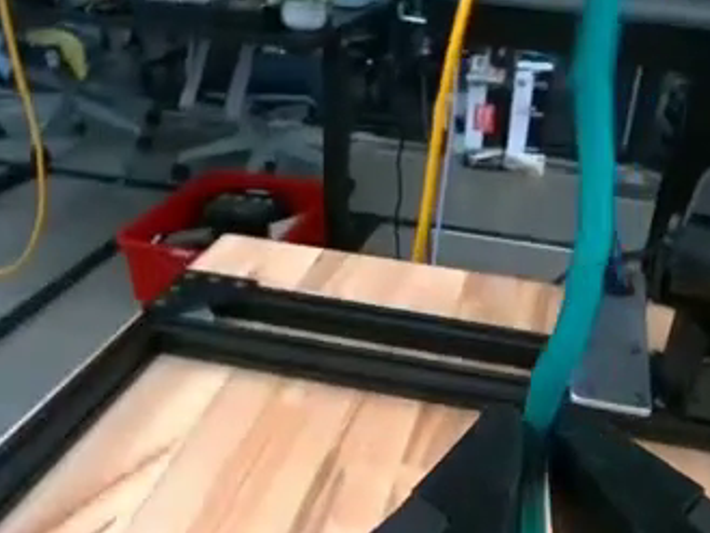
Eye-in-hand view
Prompt: Order point <238, 9> and point <493, 210> by distance to the camera: which is closest?
Response: point <238, 9>

Prompt: Guess how far point <22, 158> is from the lens. (Unit: metres)
Response: 3.00

Prompt: distance camera point <186, 529>
(Unit: metres)
Response: 0.36

Prompt: Estimate how far from the lens point <503, 486> is. (Unit: metres)
Response: 0.07

Prompt: Check: point <670, 346> nearer than 1 metre to camera? True or false?
Response: true

